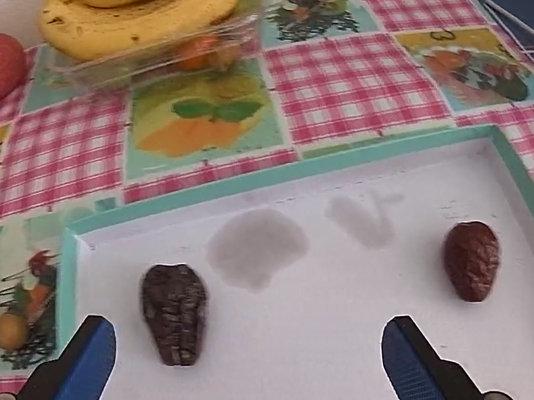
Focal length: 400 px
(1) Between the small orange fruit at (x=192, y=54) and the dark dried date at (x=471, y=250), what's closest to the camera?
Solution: The dark dried date is nearer the lens.
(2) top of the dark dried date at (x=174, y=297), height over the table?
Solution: Its top is 2.5 cm up.
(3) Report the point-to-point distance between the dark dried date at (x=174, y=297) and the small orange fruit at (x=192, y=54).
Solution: My estimate is 18.4 cm.
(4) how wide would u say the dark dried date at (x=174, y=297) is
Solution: 3.3 cm or so.
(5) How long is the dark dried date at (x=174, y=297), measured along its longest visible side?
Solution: Around 5.3 cm, longest side.
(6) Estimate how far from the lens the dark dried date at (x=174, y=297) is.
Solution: It's roughly 20.2 cm from the lens.
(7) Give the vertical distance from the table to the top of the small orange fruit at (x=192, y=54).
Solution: It reaches 4.4 cm.
